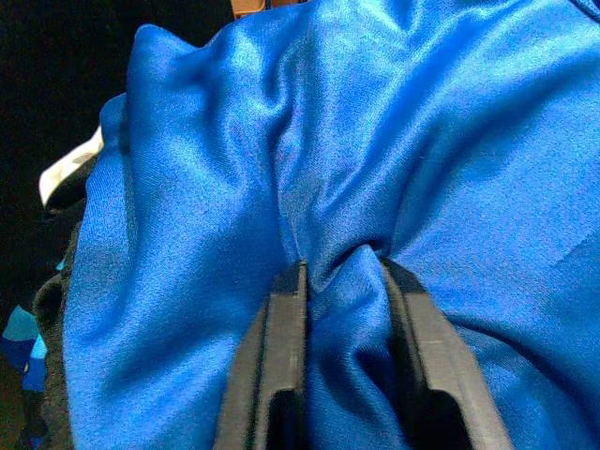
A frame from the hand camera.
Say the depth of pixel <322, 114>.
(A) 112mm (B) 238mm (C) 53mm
A
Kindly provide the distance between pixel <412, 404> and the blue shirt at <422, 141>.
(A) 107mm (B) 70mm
B
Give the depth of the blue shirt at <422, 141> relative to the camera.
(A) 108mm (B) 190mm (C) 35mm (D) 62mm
A
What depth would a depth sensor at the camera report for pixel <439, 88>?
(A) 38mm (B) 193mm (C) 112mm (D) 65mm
C
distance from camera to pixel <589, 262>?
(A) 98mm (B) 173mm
A
